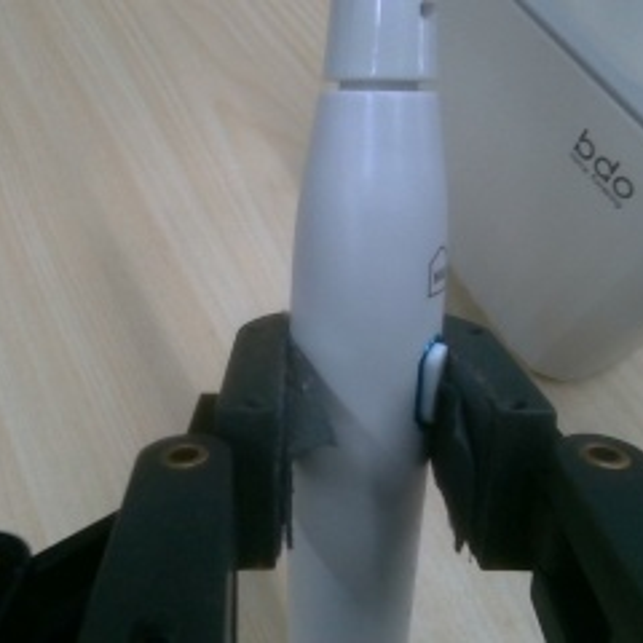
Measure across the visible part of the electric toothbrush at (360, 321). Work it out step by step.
Physical span: about 2.3 cm
Endpoints: (293, 319), (440, 324)
Span in the image = sqrt((440 - 293)^2 + (324 - 319)^2) = 147 px
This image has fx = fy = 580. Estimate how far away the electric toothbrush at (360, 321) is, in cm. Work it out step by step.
Depth = focal length * physical span / span in the image = 580 * 2.3 / 147 = 9.1 cm
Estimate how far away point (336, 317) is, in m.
0.087
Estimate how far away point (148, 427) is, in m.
0.206
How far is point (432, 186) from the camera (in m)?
0.084
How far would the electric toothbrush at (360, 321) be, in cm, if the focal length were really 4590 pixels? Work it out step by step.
Depth = focal length * physical span / span in the image = 4590 * 2.3 / 147 = 71.8 cm
